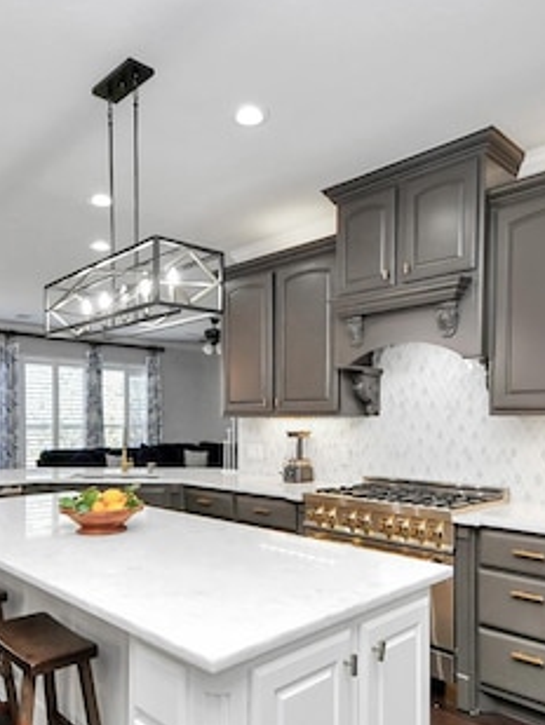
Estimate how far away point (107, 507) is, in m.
2.389
